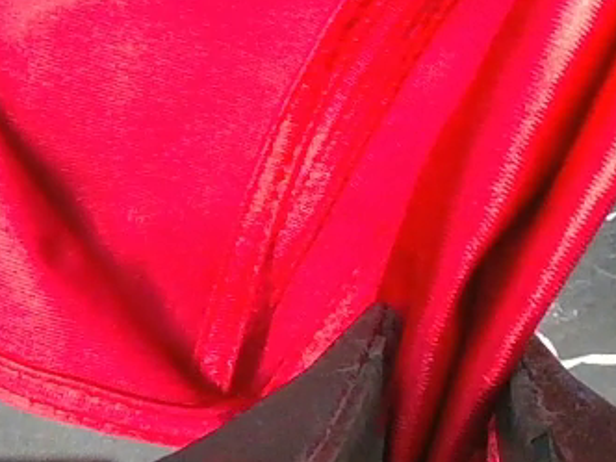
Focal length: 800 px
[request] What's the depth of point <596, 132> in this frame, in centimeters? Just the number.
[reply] 11.1
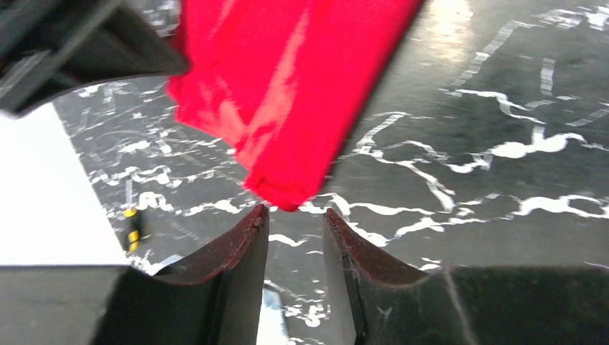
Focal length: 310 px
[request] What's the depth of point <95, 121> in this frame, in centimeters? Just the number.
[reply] 43.3
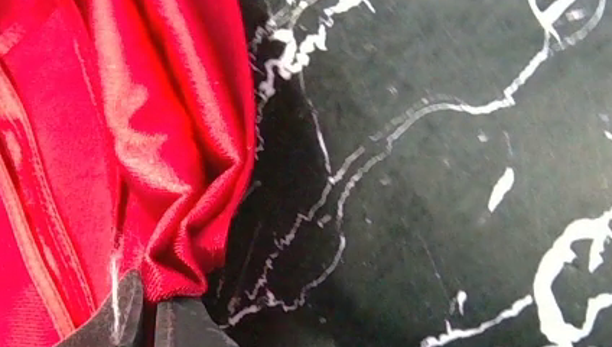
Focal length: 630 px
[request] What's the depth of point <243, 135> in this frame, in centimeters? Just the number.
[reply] 17.2
